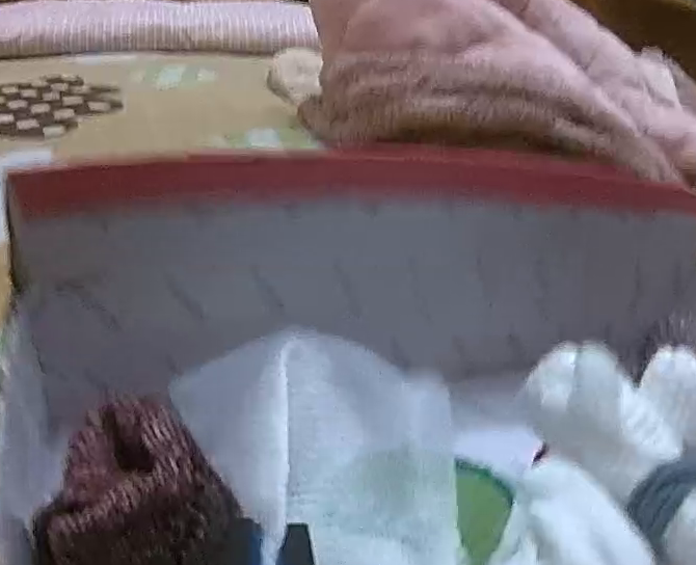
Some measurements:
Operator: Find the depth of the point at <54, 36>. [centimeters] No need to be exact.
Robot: 86cm
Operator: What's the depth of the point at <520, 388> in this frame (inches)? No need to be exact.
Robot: 10in
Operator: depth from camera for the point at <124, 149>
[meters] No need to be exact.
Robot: 0.47m
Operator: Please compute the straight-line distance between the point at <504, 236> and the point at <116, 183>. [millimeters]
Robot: 129mm
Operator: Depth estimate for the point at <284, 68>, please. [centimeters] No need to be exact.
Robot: 69cm
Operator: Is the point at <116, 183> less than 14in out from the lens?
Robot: yes
